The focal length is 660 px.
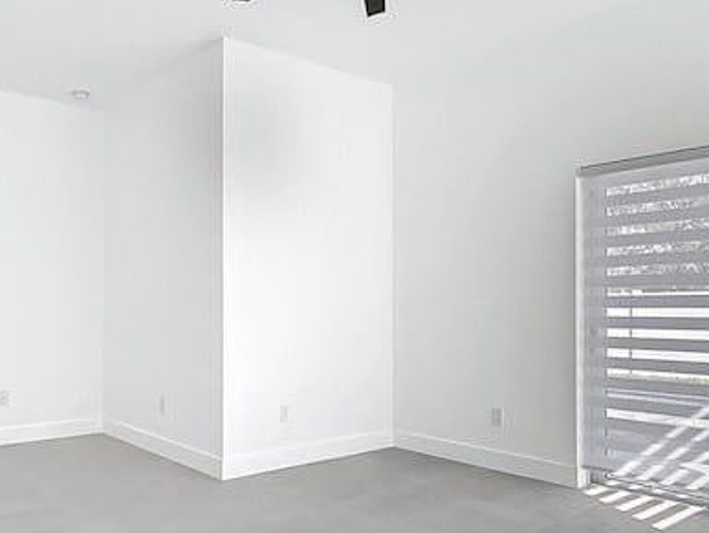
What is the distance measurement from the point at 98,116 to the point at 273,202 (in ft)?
7.90

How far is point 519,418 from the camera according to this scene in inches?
179

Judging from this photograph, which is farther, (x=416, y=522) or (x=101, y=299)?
(x=101, y=299)

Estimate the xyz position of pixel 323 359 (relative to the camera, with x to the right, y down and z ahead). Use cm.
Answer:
(-24, 71, 500)

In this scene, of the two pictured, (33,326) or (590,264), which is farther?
(33,326)

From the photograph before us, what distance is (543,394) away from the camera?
4.43 meters

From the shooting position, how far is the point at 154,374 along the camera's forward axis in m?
5.12

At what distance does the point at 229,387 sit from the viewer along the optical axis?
14.4ft

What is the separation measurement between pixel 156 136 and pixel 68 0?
1470 millimetres

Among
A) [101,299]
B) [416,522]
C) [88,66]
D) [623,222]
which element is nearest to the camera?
[416,522]

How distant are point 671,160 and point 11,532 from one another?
4.10 m

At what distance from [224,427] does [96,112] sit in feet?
11.1

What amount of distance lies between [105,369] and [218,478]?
213 cm

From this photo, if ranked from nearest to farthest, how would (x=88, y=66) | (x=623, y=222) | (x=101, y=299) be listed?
(x=623, y=222)
(x=88, y=66)
(x=101, y=299)

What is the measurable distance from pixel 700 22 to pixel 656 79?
0.35 m

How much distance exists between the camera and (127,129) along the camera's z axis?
223 inches

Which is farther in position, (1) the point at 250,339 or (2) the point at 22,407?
(2) the point at 22,407

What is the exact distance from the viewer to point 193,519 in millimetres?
3482

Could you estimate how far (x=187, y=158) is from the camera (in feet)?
15.9

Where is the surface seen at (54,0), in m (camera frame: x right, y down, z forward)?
(-1.76, -1.54, 3.86)

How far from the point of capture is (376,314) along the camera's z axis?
541 cm

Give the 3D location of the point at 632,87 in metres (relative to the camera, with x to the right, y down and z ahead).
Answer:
(1.65, -1.07, 4.17)

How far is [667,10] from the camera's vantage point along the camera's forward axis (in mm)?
4042
